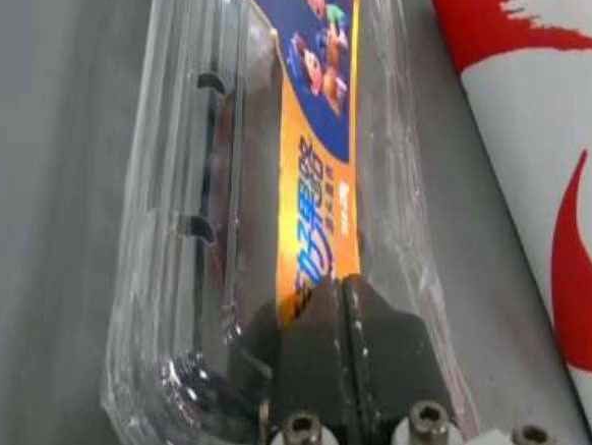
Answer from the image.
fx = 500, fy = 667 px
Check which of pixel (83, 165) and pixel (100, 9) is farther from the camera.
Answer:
pixel (100, 9)
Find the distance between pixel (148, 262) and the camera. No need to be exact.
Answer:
roughly 13 centimeters
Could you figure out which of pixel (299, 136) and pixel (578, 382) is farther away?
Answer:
pixel (578, 382)
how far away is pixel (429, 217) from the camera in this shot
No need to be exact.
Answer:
roughly 26 centimeters
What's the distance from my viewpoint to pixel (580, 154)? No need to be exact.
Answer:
roughly 30 centimeters
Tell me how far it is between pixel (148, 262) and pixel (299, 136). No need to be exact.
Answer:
roughly 5 centimeters
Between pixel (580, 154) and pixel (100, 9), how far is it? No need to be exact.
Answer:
roughly 27 centimeters
